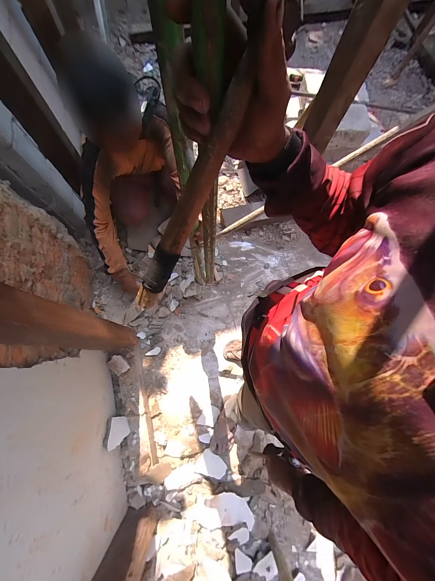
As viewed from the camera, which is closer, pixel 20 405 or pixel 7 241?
pixel 20 405

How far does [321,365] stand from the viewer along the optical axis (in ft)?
0.758

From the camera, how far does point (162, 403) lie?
118.8cm

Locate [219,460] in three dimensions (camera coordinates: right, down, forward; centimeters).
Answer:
(0.9, 77.9, 110.5)

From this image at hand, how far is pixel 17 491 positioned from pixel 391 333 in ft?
2.666

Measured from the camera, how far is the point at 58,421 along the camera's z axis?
0.736 metres

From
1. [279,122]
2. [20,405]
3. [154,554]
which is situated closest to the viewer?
[279,122]

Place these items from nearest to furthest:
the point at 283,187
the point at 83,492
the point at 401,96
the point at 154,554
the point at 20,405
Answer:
the point at 283,187 < the point at 20,405 < the point at 83,492 < the point at 154,554 < the point at 401,96

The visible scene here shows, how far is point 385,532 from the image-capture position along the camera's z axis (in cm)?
15.7

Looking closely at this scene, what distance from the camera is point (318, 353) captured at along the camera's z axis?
237 millimetres

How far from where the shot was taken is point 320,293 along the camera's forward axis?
0.760ft

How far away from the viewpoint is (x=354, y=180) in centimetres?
32.1

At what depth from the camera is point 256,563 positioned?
38.59 inches

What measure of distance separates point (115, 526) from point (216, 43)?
53.01 inches

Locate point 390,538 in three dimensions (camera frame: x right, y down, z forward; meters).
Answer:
(0.111, 0.159, 0.154)

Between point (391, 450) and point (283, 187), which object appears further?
point (283, 187)

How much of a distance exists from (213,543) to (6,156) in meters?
1.662

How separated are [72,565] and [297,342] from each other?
0.923 m

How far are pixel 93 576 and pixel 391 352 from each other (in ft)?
3.588

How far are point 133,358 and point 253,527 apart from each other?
35.08 inches

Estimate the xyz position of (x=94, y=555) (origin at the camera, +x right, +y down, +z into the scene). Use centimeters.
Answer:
(-38.6, 83.0, 75.3)

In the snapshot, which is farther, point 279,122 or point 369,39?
point 369,39

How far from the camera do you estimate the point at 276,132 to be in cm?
24.0
